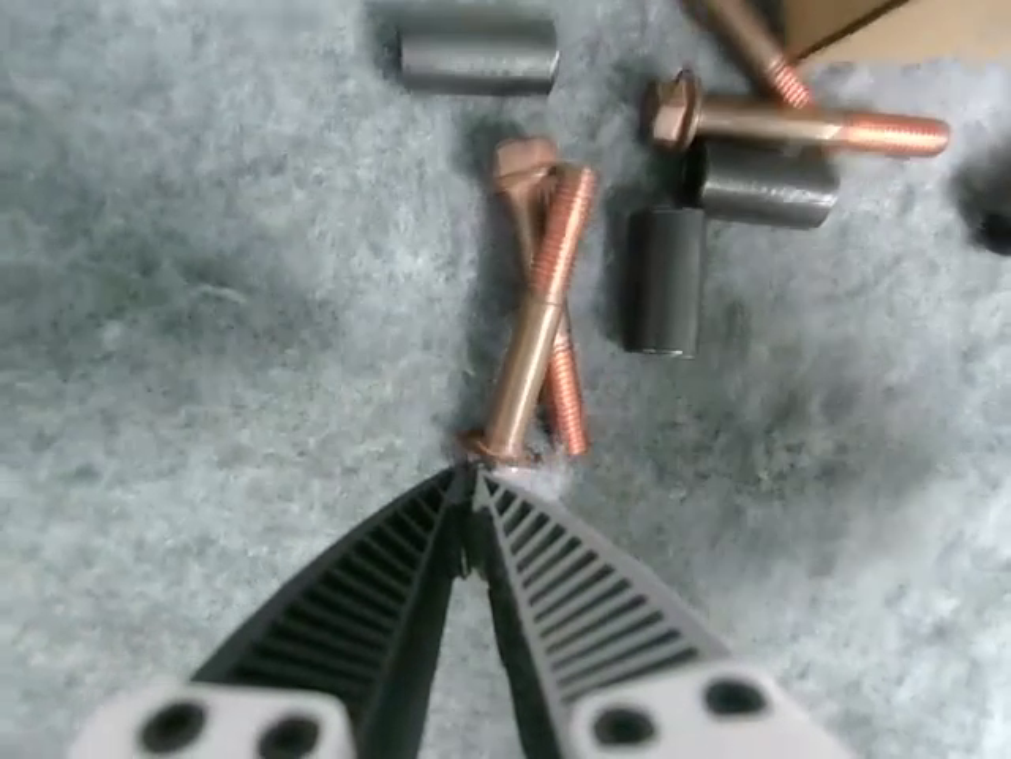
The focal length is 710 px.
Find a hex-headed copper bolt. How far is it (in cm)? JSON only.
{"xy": [680, 114], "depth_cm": 16.2}
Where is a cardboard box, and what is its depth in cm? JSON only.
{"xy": [826, 30], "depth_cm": 16.0}
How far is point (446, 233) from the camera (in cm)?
16.6
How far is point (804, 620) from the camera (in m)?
0.19
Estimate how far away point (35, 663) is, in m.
0.15
